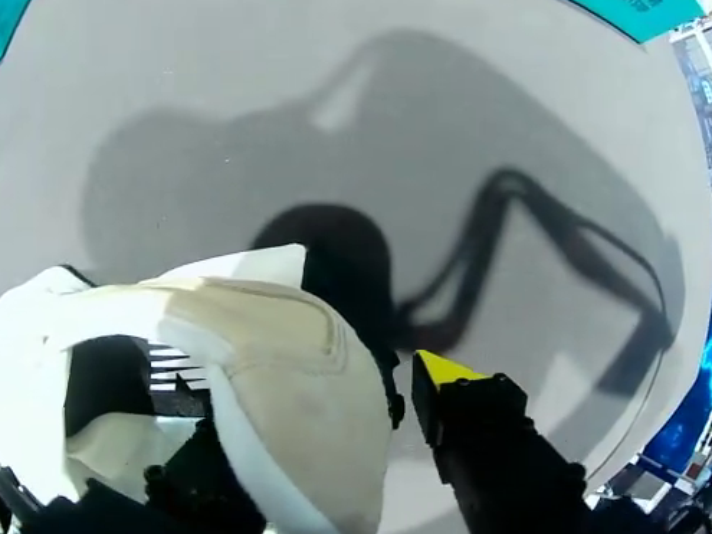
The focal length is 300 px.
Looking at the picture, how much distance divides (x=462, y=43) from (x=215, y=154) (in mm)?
166

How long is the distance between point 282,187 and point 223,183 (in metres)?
0.030

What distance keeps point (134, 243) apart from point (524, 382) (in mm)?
254

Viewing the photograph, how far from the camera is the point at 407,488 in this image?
17.1 centimetres

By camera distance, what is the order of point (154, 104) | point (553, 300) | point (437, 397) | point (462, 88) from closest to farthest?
point (437, 397)
point (154, 104)
point (462, 88)
point (553, 300)

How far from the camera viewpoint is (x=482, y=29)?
150 millimetres

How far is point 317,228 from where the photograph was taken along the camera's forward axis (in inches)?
5.78

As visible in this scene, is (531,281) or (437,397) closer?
(437,397)

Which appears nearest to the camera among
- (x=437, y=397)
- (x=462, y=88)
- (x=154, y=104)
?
(x=437, y=397)

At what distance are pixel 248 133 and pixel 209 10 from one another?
3.87 inches

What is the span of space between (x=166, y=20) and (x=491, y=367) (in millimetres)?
306

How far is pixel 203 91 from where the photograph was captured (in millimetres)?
129

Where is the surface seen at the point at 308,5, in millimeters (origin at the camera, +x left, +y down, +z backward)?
(31, -157, -132)

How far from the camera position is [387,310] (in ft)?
0.512

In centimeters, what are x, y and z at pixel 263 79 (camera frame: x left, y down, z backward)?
(5.0, -9.8, -13.4)

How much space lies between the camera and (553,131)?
16.4 centimetres

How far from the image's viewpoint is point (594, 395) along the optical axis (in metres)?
0.195

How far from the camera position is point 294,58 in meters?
0.135

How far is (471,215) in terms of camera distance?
0.521 feet

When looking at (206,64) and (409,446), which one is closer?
(206,64)

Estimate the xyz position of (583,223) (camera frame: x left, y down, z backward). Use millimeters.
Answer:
(-165, -28, -175)

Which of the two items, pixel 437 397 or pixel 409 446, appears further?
pixel 409 446

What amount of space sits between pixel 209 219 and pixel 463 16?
0.209 metres
